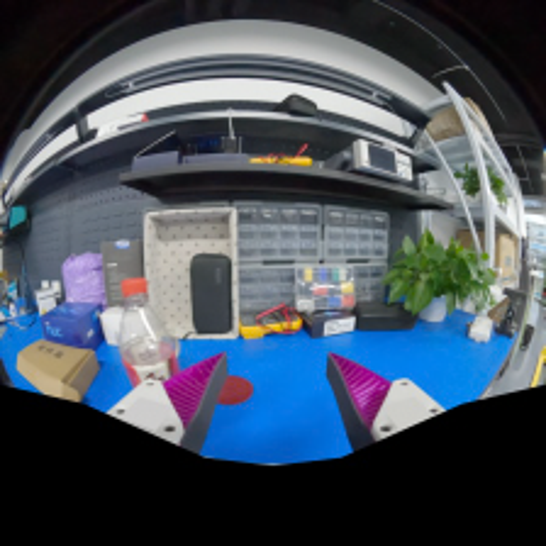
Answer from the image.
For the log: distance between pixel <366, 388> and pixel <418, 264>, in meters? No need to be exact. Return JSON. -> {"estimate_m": 0.57}
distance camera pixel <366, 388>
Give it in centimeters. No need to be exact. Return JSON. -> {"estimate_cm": 9}
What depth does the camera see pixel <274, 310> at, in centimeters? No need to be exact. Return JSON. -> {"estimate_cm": 62}
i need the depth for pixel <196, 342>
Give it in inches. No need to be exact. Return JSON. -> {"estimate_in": 21}
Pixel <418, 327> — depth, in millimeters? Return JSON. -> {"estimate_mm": 576}
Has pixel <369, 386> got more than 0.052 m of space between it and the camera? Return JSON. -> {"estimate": true}
